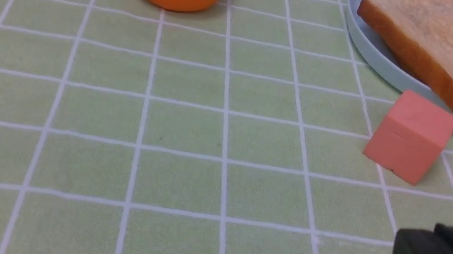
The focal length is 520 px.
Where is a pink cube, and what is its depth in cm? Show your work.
Location: (409, 136)
Endpoints: (390, 170), (433, 103)
Size in the image = √((433 - 390)² + (170 - 103)²) = 80 px
Actual size ≈ 4.6 cm
Depth = focal length × actual size / size in the image = 520 × 4.6 / 80 = 29.9 cm
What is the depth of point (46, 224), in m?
0.232
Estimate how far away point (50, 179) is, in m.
0.248
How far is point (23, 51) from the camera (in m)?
0.302
